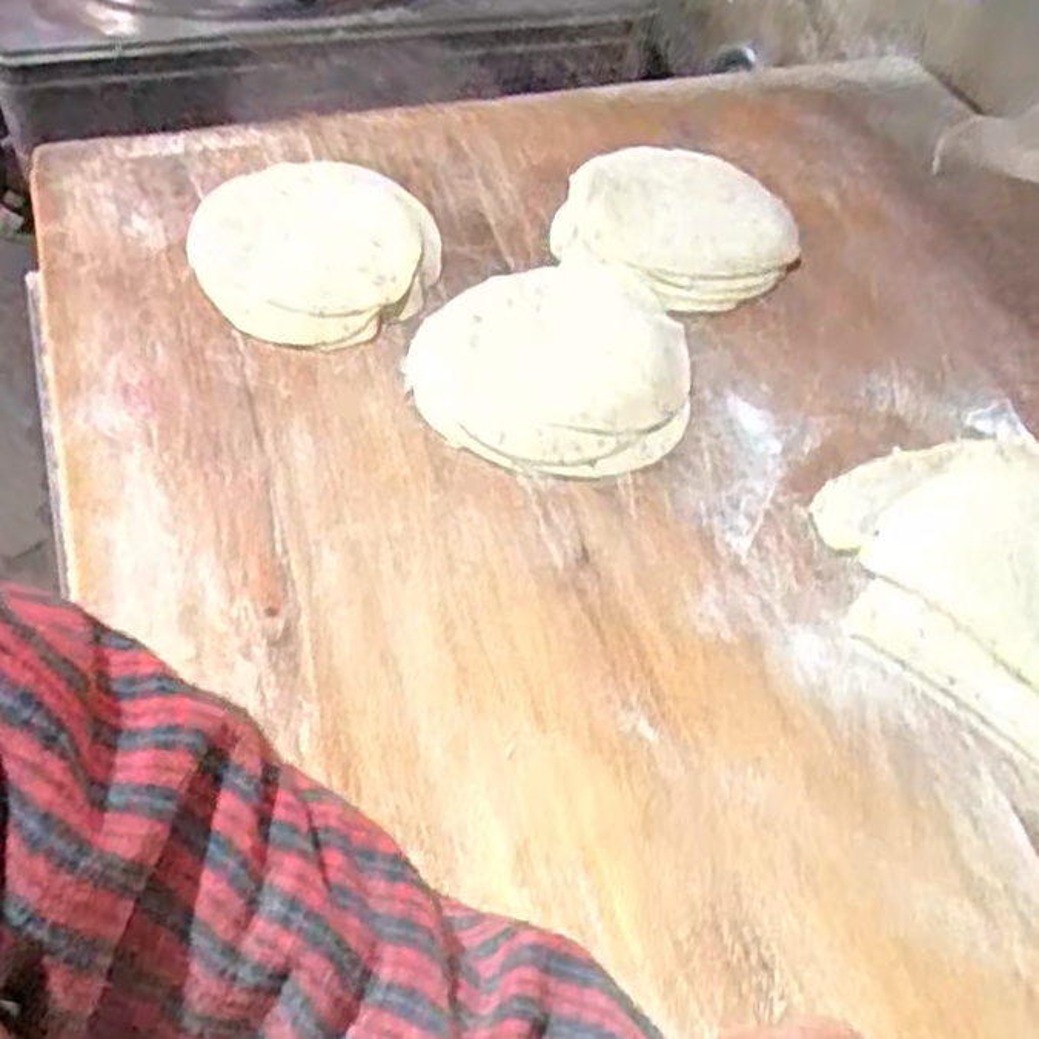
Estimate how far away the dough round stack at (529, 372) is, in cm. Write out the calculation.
Endpoints: (402, 372), (691, 372)
True size ≈ 18.1 cm
Size in the image = 691 − 402 = 289 px
Focal length ≈ 1020 px
Depth = focal length × true size / size in the image = 1020 × 18.1 / 289 = 63.9 cm
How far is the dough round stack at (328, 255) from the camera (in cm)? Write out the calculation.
Endpoints: (186, 254), (441, 254)
True size ≈ 17.4 cm
Size in the image = 441 − 186 = 255 px
Depth = focal length × true size / size in the image = 1020 × 17.4 / 255 = 69.6 cm
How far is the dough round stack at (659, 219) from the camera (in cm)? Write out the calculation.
Endpoints: (569, 178), (784, 275)
True size ≈ 17.4 cm
Size in the image = √((784 − 569)² + (275 − 178)²) = 236 px
Depth = focal length × true size / size in the image = 1020 × 17.4 / 236 = 75.2 cm
